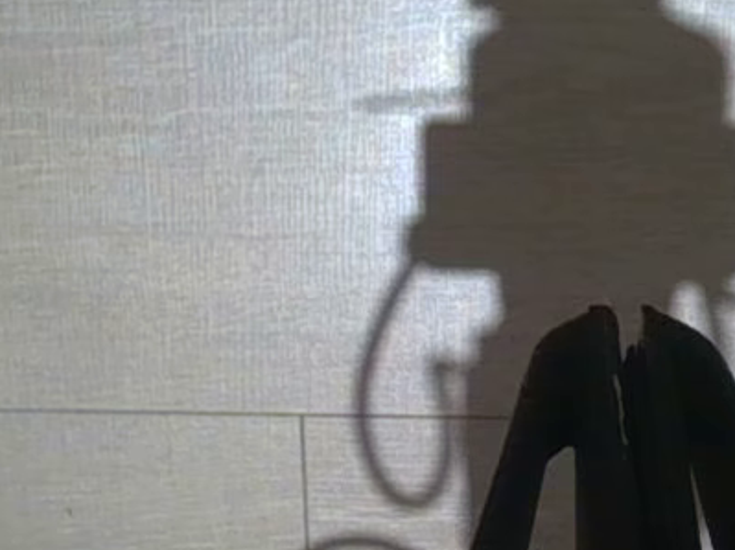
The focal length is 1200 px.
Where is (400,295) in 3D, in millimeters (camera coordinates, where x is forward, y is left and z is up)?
(509, -16, -9)

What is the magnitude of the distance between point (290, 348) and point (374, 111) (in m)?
0.106

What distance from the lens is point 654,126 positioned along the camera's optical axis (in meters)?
0.482

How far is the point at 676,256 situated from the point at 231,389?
0.198 meters

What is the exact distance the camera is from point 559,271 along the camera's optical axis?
49.7 centimetres

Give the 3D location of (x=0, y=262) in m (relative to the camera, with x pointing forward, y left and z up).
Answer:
(0.532, 0.152, 0.004)

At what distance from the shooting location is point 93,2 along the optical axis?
508 mm

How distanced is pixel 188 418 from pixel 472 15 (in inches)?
8.23

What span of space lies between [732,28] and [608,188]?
3.11 inches

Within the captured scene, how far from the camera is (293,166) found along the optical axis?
507 mm

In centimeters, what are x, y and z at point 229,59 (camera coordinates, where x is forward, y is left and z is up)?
(50.3, 5.3, 8.5)

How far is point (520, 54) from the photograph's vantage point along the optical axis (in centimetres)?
48.6

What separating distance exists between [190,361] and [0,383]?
0.280 feet

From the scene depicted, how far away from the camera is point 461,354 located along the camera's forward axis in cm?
50.9

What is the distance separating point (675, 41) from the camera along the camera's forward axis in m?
0.476

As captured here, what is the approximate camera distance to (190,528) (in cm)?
54.1

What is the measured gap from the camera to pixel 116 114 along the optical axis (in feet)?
1.686
